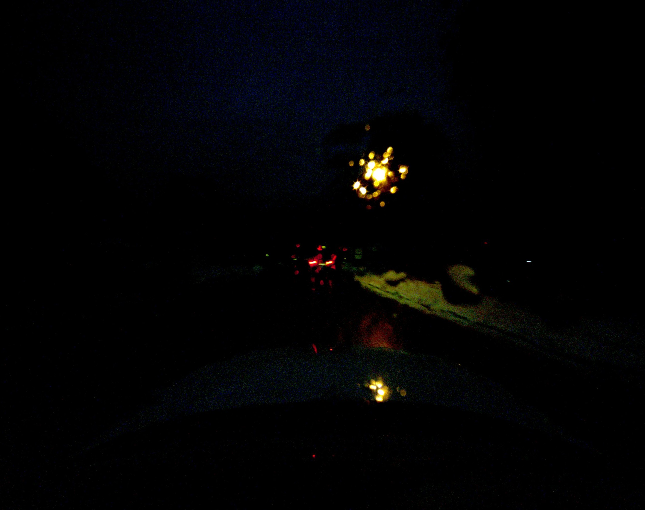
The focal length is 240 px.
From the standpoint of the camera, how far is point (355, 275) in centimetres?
1707

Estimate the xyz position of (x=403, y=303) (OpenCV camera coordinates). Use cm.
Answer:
(243, 157, 761)

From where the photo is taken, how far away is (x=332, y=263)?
18231 mm

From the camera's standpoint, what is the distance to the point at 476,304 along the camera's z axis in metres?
6.54

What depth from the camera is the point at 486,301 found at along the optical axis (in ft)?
21.8

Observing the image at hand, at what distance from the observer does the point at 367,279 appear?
14555 millimetres

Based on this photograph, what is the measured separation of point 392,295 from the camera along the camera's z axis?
8.76m

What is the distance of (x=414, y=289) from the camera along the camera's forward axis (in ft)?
30.0

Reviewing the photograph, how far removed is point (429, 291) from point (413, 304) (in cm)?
201

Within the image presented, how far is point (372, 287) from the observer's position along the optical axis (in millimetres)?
10974

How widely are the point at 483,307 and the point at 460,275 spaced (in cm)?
337

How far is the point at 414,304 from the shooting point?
23.8ft

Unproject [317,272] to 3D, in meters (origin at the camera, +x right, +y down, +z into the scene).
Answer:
(-0.74, 1.36, 18.13)

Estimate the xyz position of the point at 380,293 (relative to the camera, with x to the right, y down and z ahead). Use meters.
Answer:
(2.08, 1.53, 9.41)
